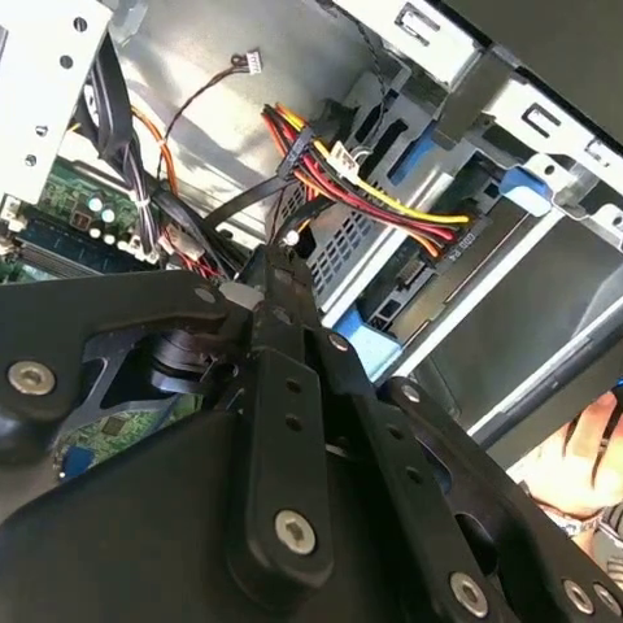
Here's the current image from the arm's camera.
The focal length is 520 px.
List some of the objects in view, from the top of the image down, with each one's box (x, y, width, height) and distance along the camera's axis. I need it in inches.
- black cable bundle: [75, 35, 85, 219]; 7.5 in
- white cable connector: [247, 49, 15, 26]; 11.0 in
- white cable connector: [327, 141, 33, 42]; 7.1 in
- green circuit board: [34, 161, 104, 79]; 12.0 in
- white cable connector: [158, 225, 47, 37]; 10.7 in
- green circuit board: [55, 395, 146, 70]; 16.7 in
- wrist bracelet: [536, 501, 68, 36]; 18.8 in

